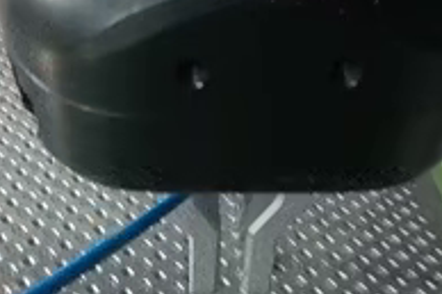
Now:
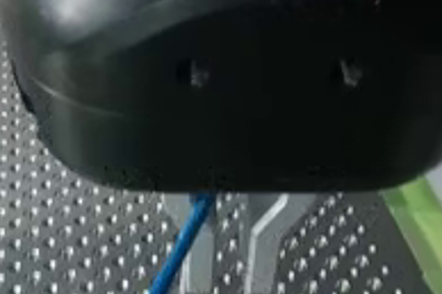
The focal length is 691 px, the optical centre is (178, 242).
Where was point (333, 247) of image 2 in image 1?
[396, 228]
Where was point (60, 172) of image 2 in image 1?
hidden
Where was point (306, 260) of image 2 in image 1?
[371, 234]
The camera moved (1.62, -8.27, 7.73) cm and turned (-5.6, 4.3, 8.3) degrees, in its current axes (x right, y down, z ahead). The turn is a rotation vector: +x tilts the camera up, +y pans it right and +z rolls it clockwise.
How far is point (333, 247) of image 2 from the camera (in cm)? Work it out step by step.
In image 1: (396, 228)
Lens distortion: small
Corrected for the turn = (396, 228) rotated by (5.6, -4.3, -8.3) degrees = (333, 134)
Disparity in y = 134 − 247 = -113 px
Pixels from centre = 134 − 242 = -108 px
Depth = (focal length × move down − pixels from centre × move ahead) / disparity = (691 × (-8.27) − (-108) × 7.73) / (-113) = (-5714.57 − (-834.84)) / (-113) = -4879.73 / (-113) = 43.2 cm
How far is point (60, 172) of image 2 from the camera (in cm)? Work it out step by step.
In image 1: hidden, so can't triangulate
Estimated depth ≈ 47.3 cm
